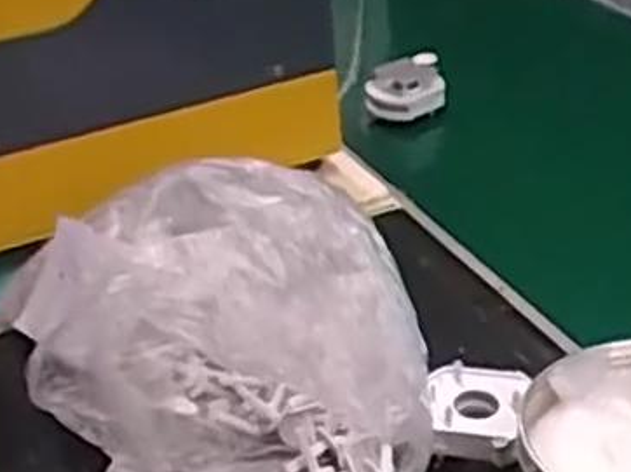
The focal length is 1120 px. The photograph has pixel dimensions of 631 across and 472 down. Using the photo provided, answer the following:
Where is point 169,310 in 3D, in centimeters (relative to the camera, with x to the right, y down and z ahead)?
(-8.0, 4.1, 61.1)

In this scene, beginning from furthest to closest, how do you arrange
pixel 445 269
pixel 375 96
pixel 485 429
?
pixel 375 96 > pixel 445 269 > pixel 485 429

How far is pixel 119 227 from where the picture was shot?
0.698 m

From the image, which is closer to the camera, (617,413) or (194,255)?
(617,413)

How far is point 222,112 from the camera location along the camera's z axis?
2.861 ft

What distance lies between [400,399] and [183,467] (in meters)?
0.147

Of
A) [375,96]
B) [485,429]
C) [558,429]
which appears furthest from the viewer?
[375,96]

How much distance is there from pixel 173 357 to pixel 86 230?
4.13 inches

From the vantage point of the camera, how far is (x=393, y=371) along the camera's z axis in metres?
0.590

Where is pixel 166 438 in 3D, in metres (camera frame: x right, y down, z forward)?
(-0.085, 0.116, 0.635)

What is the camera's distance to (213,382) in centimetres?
66.1

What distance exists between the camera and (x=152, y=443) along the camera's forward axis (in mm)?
635

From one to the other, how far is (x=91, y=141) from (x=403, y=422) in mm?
378

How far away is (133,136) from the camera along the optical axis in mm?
845

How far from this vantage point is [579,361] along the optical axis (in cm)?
55.9

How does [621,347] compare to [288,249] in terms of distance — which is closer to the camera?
[621,347]

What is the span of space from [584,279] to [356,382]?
0.699 m

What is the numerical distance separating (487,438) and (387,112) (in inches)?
18.95

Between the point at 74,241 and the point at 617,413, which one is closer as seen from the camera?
the point at 617,413

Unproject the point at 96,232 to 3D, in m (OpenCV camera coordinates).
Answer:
(-0.134, -0.002, 0.685)

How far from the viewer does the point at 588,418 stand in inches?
21.78

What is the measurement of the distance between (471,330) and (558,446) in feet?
0.593

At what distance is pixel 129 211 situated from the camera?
27.78 inches
